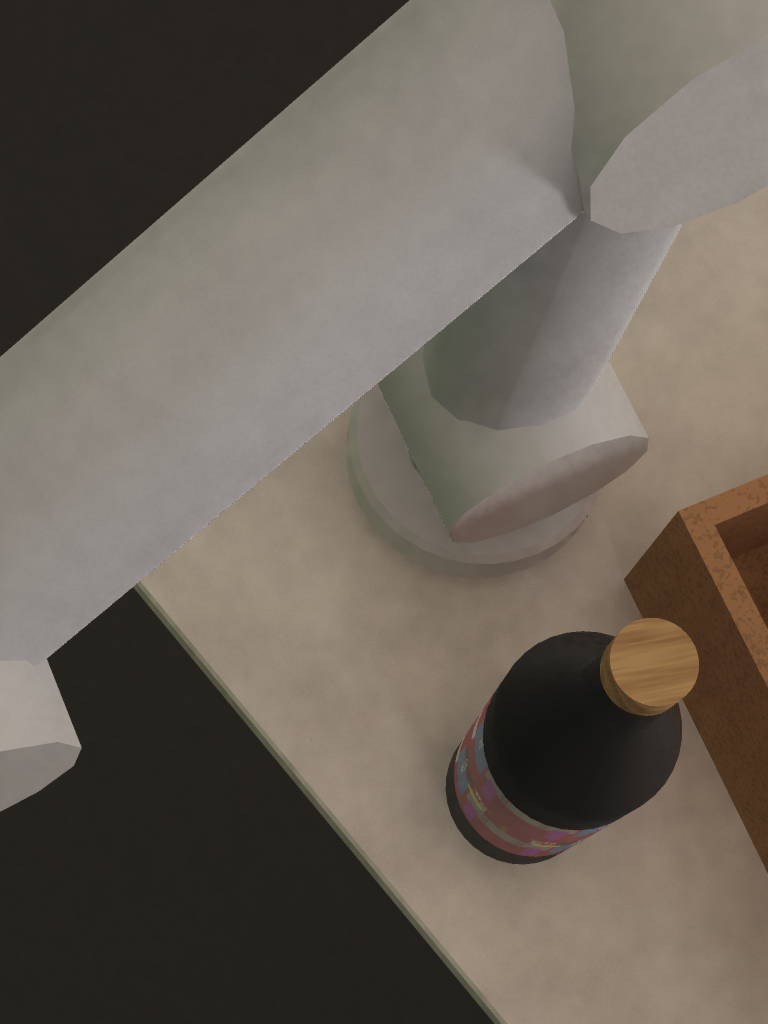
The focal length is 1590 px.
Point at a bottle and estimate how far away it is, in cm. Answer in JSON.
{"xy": [572, 740], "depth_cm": 59.3}
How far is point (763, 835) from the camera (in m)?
0.79
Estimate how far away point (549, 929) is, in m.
0.79
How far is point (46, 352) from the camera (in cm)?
46.8
